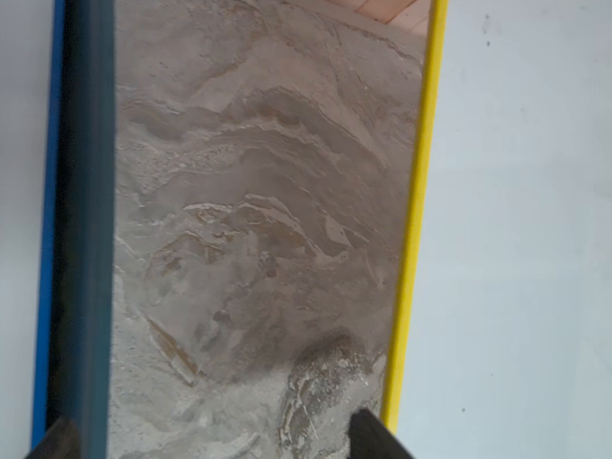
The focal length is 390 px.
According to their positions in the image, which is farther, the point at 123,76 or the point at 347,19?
the point at 347,19

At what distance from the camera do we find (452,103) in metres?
0.176

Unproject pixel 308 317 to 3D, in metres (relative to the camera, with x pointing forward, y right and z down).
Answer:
(0.324, -0.002, 0.066)

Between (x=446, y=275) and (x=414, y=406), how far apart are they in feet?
0.163

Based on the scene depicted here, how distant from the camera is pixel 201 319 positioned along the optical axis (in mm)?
254

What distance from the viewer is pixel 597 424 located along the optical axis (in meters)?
0.213

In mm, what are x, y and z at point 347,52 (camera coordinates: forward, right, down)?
(430, 41, -179)

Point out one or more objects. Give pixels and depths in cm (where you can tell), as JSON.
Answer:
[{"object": "box", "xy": [91, 156]}, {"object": "whiteboard", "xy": [570, 213], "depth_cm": 20.5}]

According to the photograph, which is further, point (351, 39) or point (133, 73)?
point (351, 39)

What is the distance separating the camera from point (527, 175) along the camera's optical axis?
19.4 centimetres

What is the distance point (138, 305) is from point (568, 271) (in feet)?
0.714

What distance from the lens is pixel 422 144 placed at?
170 mm

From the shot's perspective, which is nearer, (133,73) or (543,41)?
(543,41)

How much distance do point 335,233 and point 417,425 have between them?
207mm

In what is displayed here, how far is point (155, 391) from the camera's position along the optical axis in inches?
8.80

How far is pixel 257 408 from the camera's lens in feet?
0.902

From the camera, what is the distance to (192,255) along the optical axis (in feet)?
0.842

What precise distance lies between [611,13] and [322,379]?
26.7 centimetres
